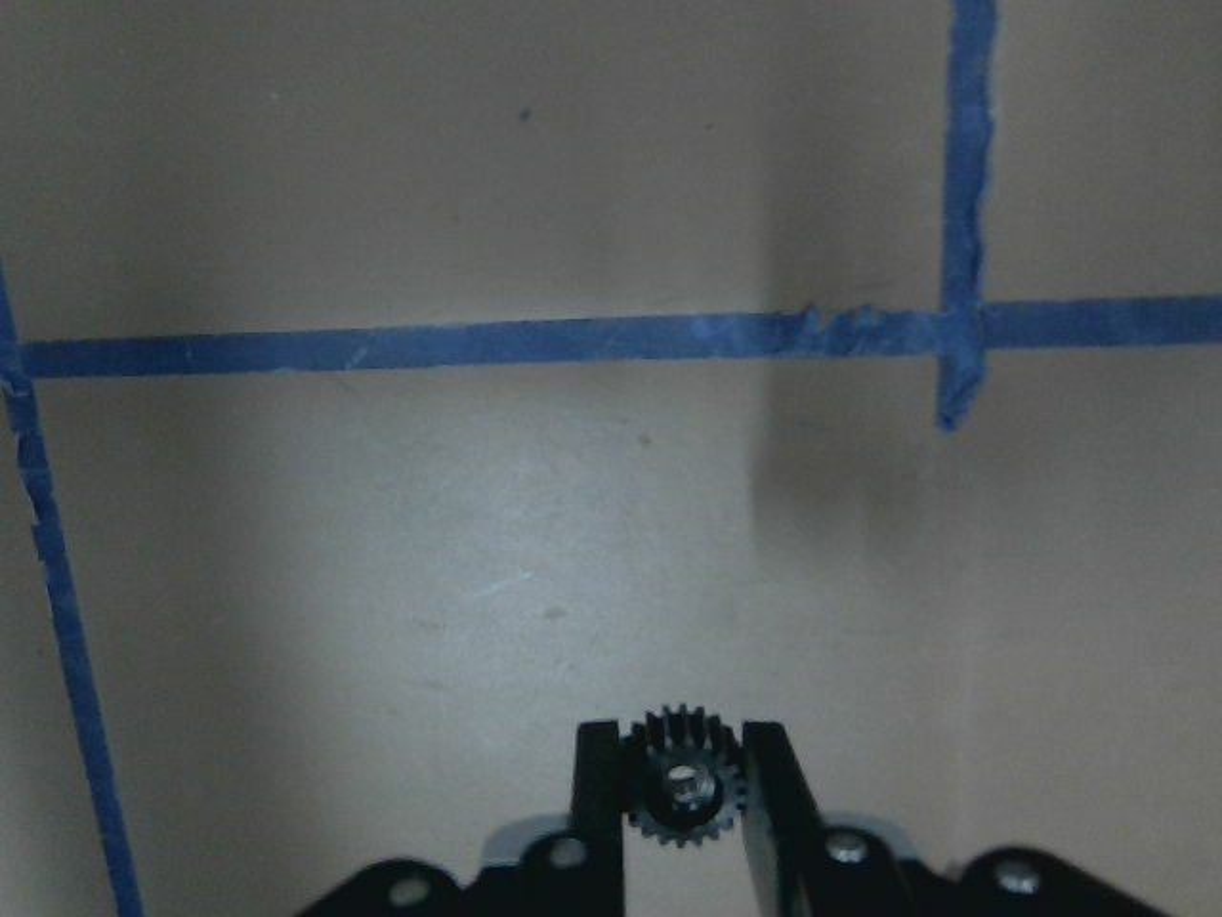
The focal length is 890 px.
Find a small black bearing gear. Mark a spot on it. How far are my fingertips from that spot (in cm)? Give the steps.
Where the fingertips would meet: pixel (680, 778), depth ≈ 16.0 cm
Small black bearing gear: pixel (684, 784), depth ≈ 15.4 cm
Forward = object depth - fingertip depth = 15.4 - 16.0 = -0.6 cm
Right of the fingertips ≈ 0.0 cm
Down from the fingertips ≈ -0.1 cm
Total distance = √(forward² + right² + down²) = √((-0.6)² + 0.0² + (-0.1)²) = 0.6 cm
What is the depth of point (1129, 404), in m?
0.189
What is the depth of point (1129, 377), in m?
0.188
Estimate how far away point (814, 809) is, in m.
0.126
